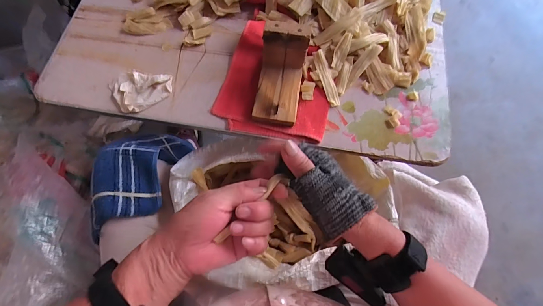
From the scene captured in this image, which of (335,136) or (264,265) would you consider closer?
(335,136)

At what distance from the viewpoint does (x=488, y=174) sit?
2.783ft

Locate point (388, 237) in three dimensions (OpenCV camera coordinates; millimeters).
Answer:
(113, 82, 261)

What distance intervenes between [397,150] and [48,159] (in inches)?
22.96

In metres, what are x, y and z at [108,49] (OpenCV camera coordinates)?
(-0.249, -0.158, 0.415)

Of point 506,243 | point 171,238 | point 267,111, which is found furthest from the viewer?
point 506,243

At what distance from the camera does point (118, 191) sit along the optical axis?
37.8 cm

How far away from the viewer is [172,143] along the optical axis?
1.612 feet

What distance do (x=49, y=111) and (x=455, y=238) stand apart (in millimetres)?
974

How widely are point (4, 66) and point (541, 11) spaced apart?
6.255 ft

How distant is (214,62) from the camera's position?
41.6 cm

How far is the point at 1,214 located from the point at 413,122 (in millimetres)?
641

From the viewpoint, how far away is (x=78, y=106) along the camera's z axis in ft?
1.27

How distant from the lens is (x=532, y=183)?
812 mm

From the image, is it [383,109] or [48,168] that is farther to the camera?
[48,168]

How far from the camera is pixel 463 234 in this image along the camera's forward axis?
379 mm

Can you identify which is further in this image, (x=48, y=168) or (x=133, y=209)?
(x=48, y=168)

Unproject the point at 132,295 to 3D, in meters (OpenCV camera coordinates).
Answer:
(-0.122, 0.124, 0.238)

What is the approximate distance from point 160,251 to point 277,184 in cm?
12.8

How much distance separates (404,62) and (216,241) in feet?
1.24

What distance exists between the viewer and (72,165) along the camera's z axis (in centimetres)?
49.0

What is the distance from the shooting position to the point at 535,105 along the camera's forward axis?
87.8cm

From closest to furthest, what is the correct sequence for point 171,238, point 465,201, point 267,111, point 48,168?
1. point 171,238
2. point 267,111
3. point 465,201
4. point 48,168
